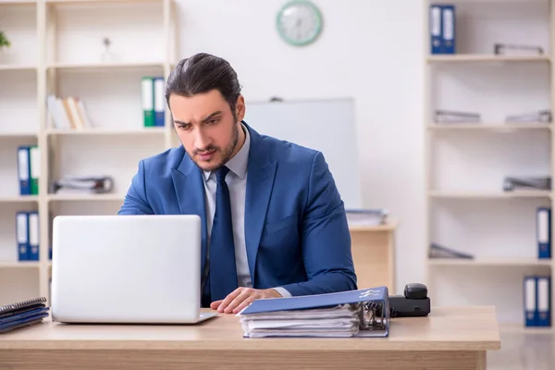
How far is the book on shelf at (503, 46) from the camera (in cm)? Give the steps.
Edge pixels: (493, 48), (543, 48)
Real size ≈ 29.5 cm
Size in pixels = 543 − 493 = 50 px
Focal length ≈ 890 px
Distance = focal length × real size ÷ size in pixels = 890 × 29.5 ÷ 50 = 525.1 cm
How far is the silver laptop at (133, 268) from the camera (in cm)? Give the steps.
Edge pixels: (50, 312), (216, 313)
Real size ≈ 34.2 cm
Size in pixels = √((216 − 50)² + (313 − 312)²) = 166 px
Distance = focal length × real size ÷ size in pixels = 890 × 34.2 ÷ 166 = 183.4 cm
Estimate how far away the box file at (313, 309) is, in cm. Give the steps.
Edge pixels: (241, 326), (389, 311)
Real size ≈ 28.5 cm
Size in pixels = √((389 − 241)² + (326 − 311)²) = 149 px
Distance = focal length × real size ÷ size in pixels = 890 × 28.5 ÷ 149 = 170.2 cm
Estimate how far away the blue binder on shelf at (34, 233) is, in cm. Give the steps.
Edge pixels: (33, 211), (34, 260)
Real size ≈ 30.3 cm
Size in pixels = √((34 − 33)² + (260 − 211)²) = 49 px
Distance = focal length × real size ÷ size in pixels = 890 × 30.3 ÷ 49 = 550.3 cm
